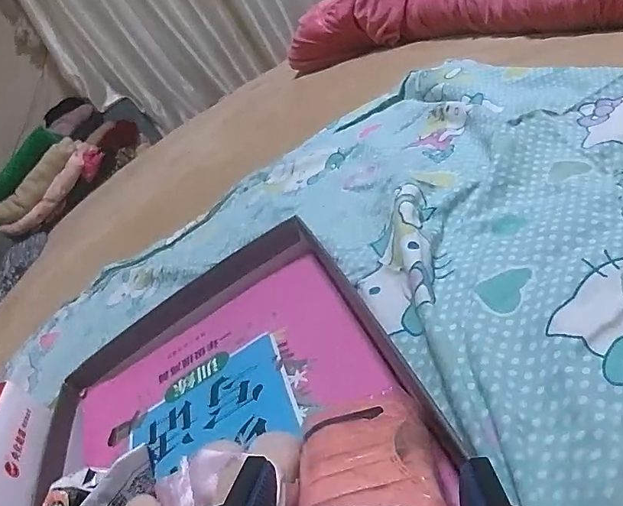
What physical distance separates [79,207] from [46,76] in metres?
1.419

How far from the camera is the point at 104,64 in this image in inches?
98.21

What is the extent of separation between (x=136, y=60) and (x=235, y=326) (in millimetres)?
2749

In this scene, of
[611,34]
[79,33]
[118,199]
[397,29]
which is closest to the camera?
[611,34]

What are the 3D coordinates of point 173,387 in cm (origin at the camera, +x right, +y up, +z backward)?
(-9.3, -8.5, -29.4)

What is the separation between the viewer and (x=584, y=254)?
7.69 inches

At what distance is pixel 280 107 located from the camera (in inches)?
36.87

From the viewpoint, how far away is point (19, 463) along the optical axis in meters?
0.241

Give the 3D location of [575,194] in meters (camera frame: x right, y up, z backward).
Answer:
(0.145, 0.038, -0.234)

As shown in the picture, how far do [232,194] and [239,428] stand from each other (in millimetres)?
390

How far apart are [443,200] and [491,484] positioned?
223 millimetres

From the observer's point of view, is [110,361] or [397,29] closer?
[110,361]

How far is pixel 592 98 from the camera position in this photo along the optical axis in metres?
0.305

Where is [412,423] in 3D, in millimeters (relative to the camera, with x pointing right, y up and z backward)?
(34, -57, -148)

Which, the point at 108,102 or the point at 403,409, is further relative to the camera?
the point at 108,102

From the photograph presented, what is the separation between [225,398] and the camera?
256 mm

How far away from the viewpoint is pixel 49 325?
611 mm

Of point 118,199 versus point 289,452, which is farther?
point 118,199

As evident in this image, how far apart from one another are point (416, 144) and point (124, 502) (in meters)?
0.360

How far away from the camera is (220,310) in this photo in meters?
0.338

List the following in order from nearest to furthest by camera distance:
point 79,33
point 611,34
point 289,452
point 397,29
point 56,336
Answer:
point 289,452 → point 611,34 → point 56,336 → point 397,29 → point 79,33

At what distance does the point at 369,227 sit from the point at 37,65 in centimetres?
294.4

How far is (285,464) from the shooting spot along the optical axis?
14.6 cm
